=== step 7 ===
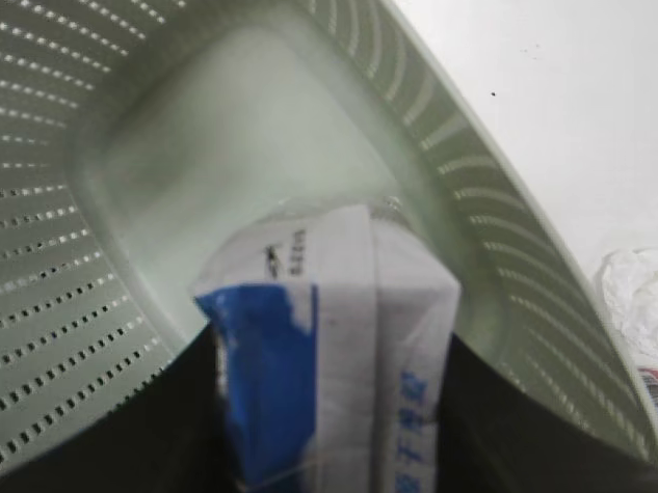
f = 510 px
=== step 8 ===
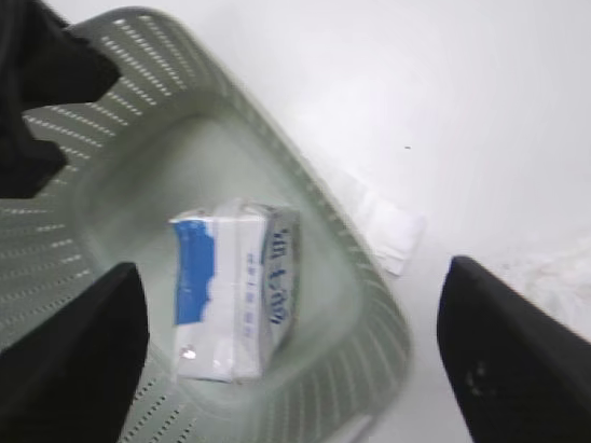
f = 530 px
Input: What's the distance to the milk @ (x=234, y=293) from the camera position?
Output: 25 cm
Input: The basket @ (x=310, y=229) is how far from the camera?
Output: 34 cm
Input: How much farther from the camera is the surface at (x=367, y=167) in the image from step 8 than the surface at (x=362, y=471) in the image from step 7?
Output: 25 cm
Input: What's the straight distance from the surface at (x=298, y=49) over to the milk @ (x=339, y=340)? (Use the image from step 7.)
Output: 21 cm
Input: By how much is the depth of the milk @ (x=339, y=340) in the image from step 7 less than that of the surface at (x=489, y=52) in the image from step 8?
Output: 24 cm
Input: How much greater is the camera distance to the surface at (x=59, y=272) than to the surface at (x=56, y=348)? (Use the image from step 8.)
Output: 27 cm
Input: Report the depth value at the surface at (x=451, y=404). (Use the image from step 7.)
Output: 8 cm
